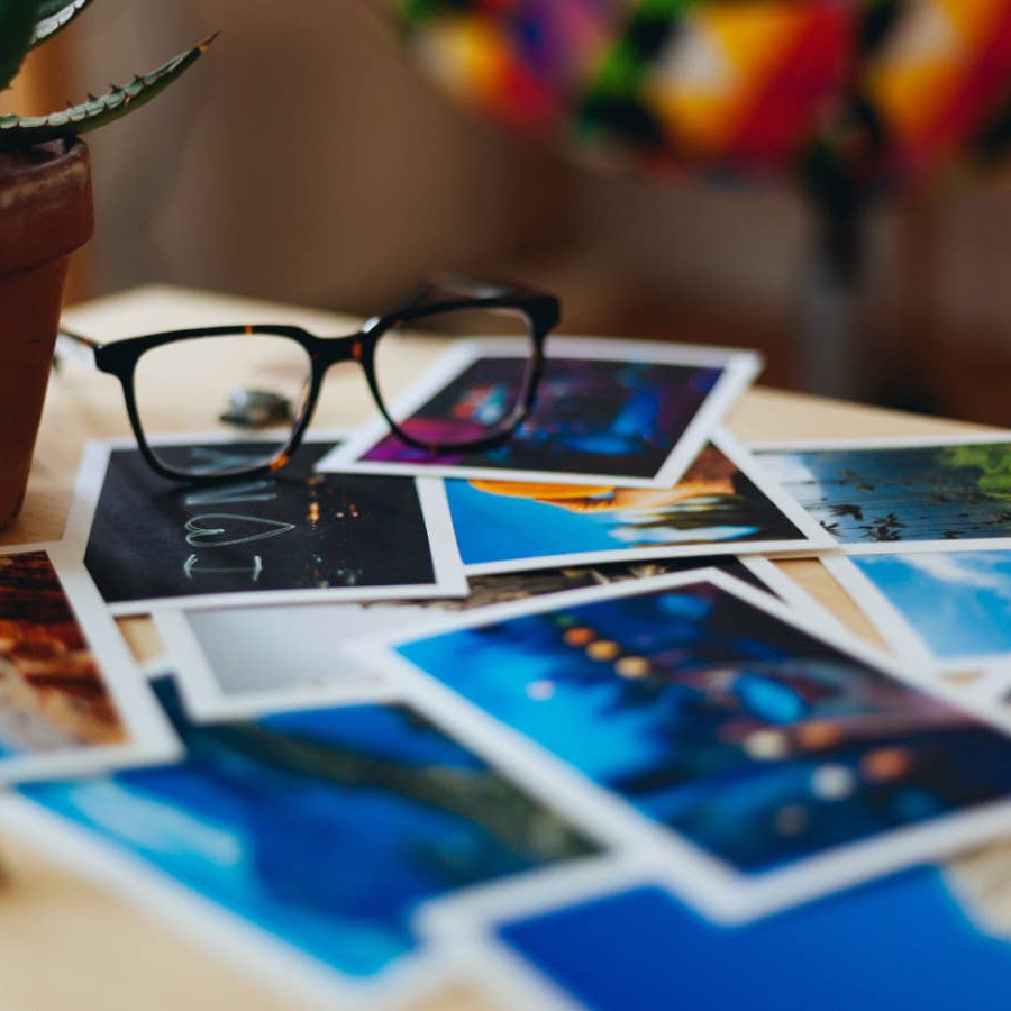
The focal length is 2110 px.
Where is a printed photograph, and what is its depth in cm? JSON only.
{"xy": [317, 639], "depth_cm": 50.6}
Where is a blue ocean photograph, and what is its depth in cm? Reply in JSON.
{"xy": [321, 823], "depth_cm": 43.4}
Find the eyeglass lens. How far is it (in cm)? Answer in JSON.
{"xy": [221, 399], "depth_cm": 69.4}
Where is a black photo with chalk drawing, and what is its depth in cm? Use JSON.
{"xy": [263, 535], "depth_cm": 56.7}
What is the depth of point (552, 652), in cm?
49.6
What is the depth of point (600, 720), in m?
0.47
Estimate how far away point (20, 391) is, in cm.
55.8
